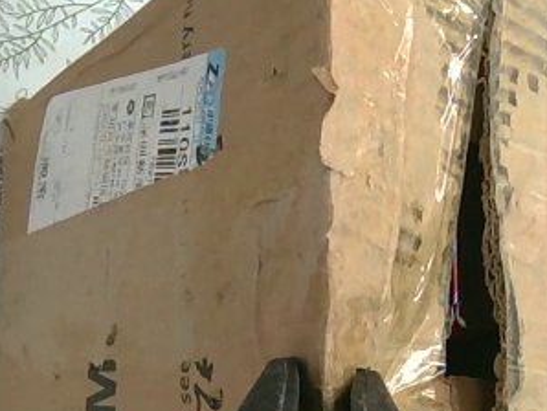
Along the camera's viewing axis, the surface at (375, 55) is 14.9 cm out.
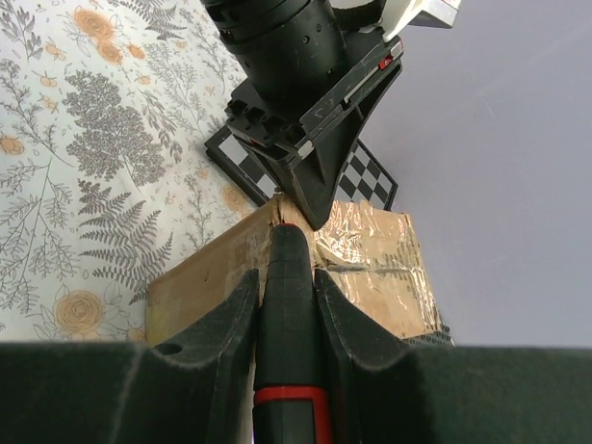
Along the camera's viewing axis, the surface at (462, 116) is 68.2 cm out.
